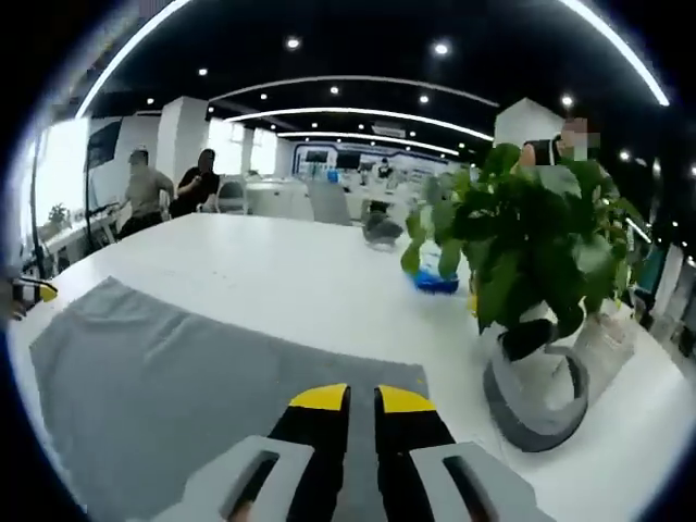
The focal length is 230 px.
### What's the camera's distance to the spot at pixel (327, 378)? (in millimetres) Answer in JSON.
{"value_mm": 233}

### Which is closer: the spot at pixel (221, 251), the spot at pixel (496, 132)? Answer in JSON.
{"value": "spot at pixel (221, 251)"}

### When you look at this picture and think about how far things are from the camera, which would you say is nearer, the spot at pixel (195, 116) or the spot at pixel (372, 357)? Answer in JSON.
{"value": "spot at pixel (372, 357)"}

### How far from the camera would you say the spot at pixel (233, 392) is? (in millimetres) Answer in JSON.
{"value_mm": 191}

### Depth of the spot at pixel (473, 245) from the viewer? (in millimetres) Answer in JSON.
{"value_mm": 247}

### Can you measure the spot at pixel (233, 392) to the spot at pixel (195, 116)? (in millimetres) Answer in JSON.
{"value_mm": 4490}

